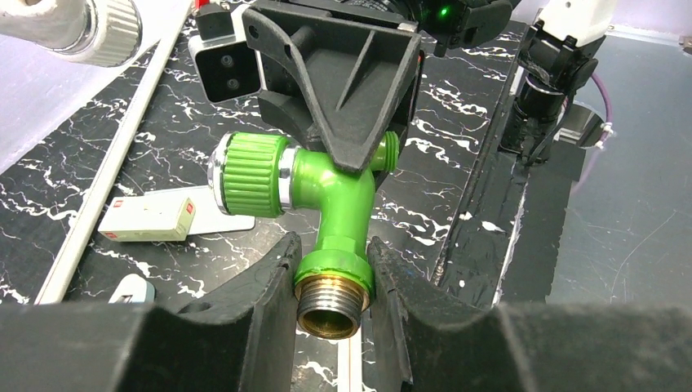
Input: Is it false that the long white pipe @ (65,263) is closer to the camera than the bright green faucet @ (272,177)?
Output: yes
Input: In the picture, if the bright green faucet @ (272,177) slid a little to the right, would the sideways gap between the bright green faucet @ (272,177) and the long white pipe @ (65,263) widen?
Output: yes
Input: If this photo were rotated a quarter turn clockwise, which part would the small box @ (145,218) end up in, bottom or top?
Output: top
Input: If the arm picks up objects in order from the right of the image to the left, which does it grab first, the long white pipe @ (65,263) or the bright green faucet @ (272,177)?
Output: the bright green faucet
